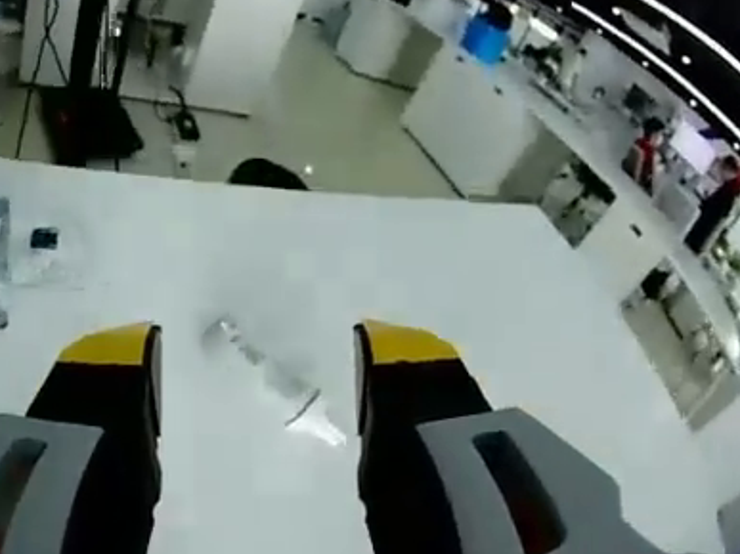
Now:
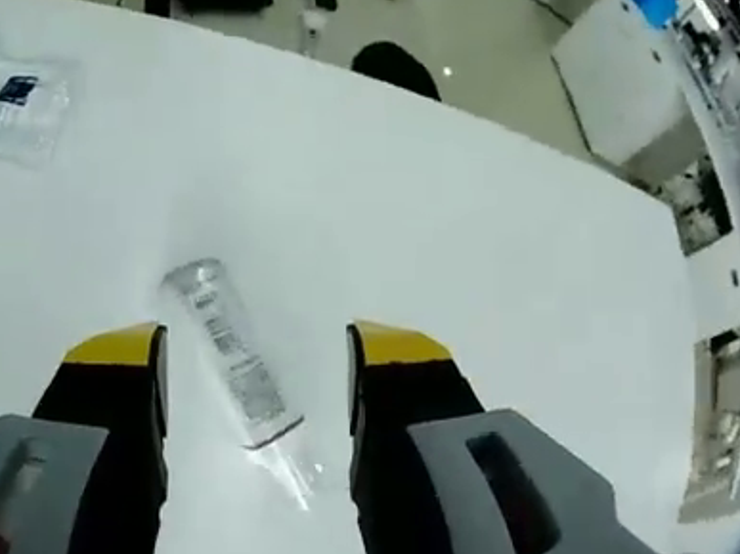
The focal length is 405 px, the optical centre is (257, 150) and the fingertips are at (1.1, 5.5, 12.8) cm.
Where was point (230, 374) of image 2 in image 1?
[265, 377]
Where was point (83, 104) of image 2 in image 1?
[99, 242]
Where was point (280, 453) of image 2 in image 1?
[315, 416]
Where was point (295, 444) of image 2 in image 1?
[323, 407]
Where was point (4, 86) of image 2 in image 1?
[32, 237]
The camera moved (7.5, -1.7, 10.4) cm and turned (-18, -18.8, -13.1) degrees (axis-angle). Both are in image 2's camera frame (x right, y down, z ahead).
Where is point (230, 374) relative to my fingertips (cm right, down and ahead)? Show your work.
Match in image 1: (265, 377)
Lens distortion: significant, but it mostly cancels in the depth
Corrected for the turn = (265, 377) rotated by (18, 18.8, 13.1) degrees = (359, 247)
Disparity in x = 359 - 230 = 129 px
Pixels from centre = 359 - 257 = 102 px
Depth = (focal length * move right - pixels from centre * move ahead) / disparity = (405 * 7.5 - 102 * 10.4) / 129 = (3037.5 - 1060.8) / 129 = 1976.7 / 129 = 15.3 cm
Right of the camera ≈ -1.2 cm
Down from the camera ≈ 9.6 cm
From the fingertips = (right, down, depth) - fingertips = (-1.2, 9.6, 15.3) - (1.1, 5.5, 12.8) = (-2.3, 4.1, 2.5) cm
Between the fingers? no
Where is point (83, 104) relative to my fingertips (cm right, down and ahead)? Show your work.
Match in image 1: (99, 242)
Lens distortion: small
Corrected for the turn = (99, 242) rotated by (18, 18.8, 13.1) degrees = (239, 91)
Disparity in x = 239 - 83 = 156 px
Pixels from centre = 239 - 257 = -18 px
Depth = (focal length * move right - pixels from centre * move ahead) / disparity = (405 * 7.5 - (-18) * 10.4) / 156 = (3037.5 - (-187.2)) / 156 = 3224.7 / 156 = 20.7 cm
Right of the camera ≈ -9.6 cm
Down from the camera ≈ -2.5 cm
From the fingertips = (right, down, depth) - fingertips = (-9.6, -2.5, 20.7) - (1.1, 5.5, 12.8) = (-10.7, -8.0, 7.9) cm
Between the fingers? no
